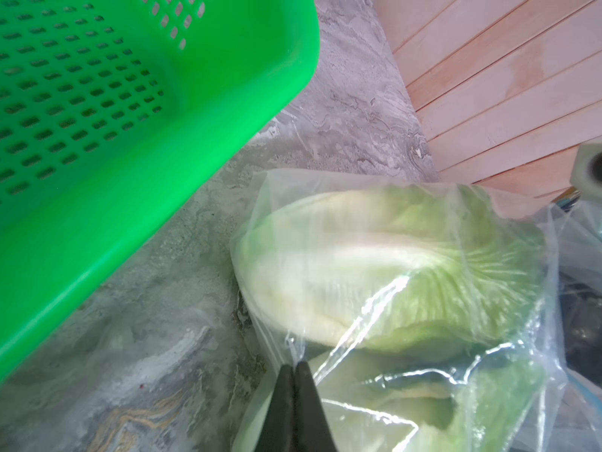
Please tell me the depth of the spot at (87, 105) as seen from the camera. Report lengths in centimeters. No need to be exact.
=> approx. 13 cm
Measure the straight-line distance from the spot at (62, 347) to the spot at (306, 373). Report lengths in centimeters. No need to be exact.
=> approx. 11 cm
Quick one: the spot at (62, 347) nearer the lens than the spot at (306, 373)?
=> no
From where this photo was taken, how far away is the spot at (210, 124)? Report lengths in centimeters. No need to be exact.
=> approx. 8 cm
